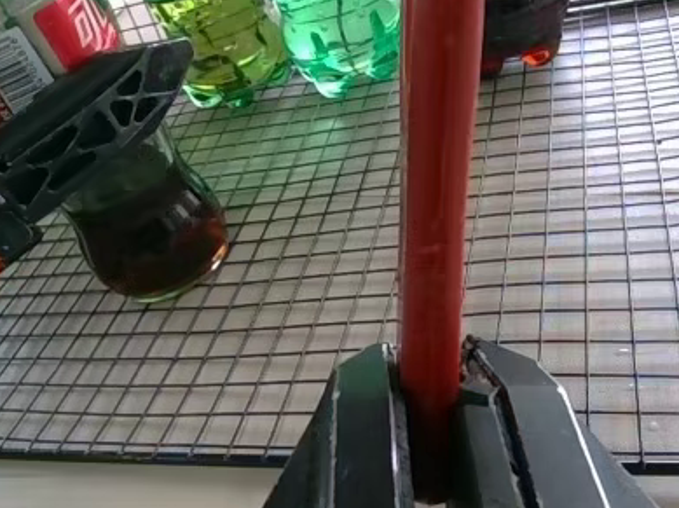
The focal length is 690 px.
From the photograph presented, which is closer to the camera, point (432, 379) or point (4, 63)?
point (432, 379)

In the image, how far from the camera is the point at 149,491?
0.201 m

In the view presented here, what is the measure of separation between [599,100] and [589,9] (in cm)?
7.9

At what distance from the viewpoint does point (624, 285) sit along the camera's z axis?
0.204 meters

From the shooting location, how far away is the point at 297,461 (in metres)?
0.070

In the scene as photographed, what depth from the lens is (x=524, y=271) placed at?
220mm

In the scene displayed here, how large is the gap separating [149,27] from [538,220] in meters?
0.237

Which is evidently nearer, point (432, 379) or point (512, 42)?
point (432, 379)

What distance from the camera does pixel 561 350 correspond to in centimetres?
19.4

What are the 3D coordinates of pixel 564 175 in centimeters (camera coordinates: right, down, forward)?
(8.2, -2.8, 25.0)

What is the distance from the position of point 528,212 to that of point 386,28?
0.423 feet

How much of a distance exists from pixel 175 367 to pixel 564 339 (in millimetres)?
129

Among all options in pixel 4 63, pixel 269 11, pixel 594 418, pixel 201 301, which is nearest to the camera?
pixel 594 418

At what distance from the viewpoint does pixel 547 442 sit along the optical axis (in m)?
0.069

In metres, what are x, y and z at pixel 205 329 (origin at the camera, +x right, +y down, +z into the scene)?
(-0.048, 0.027, 0.247)

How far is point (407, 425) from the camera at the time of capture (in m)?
0.081

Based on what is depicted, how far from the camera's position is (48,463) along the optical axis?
22.0 cm

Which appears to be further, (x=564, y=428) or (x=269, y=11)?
(x=269, y=11)

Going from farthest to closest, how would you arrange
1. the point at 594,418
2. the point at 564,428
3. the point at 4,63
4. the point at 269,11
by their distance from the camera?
1. the point at 269,11
2. the point at 4,63
3. the point at 594,418
4. the point at 564,428

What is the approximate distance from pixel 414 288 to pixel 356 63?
27.0cm

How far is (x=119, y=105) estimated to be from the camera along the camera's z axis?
21.7 centimetres

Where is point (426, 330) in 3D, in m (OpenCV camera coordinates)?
(0.010, 0.009, 0.078)

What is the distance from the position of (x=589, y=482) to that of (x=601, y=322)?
14.2 centimetres
